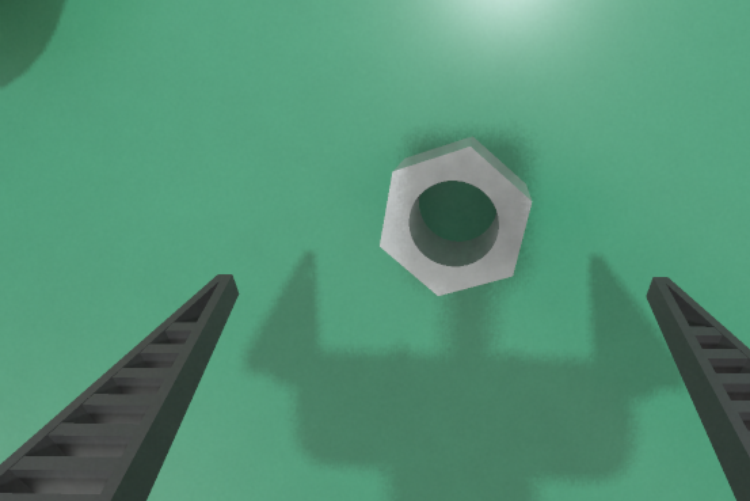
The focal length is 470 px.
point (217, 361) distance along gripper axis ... 3.7 cm.
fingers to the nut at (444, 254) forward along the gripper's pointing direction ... 3.6 cm.
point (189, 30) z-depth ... 14.5 cm.
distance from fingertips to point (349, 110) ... 7.2 cm.
